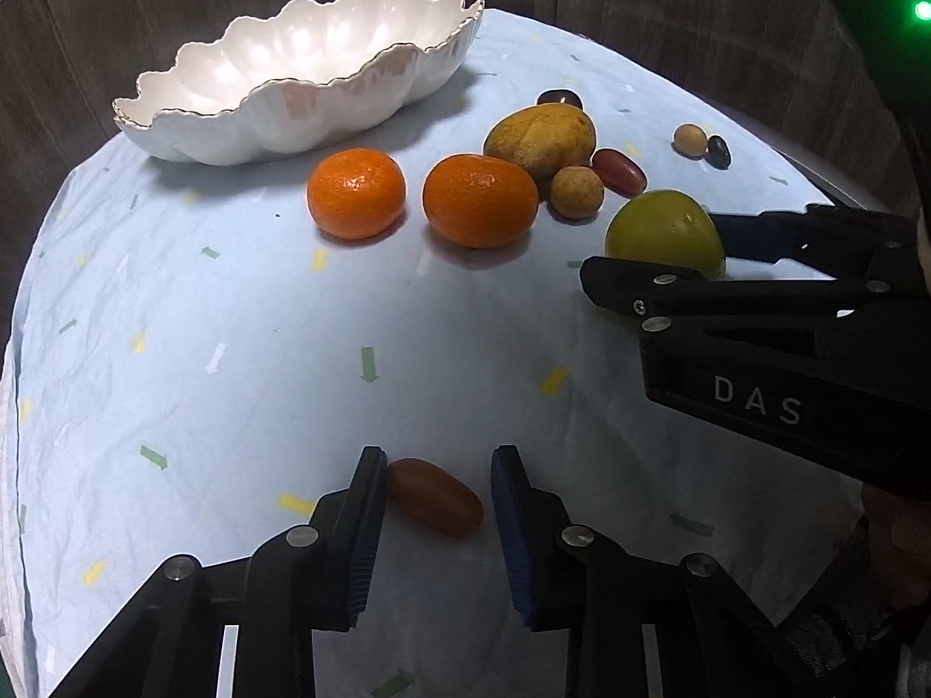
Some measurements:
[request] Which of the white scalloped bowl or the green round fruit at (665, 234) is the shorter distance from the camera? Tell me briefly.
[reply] That's the green round fruit.
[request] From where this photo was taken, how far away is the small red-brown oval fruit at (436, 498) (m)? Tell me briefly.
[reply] It's about 0.111 m away.
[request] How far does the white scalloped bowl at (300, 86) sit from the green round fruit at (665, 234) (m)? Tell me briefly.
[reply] Roughly 0.168 m.
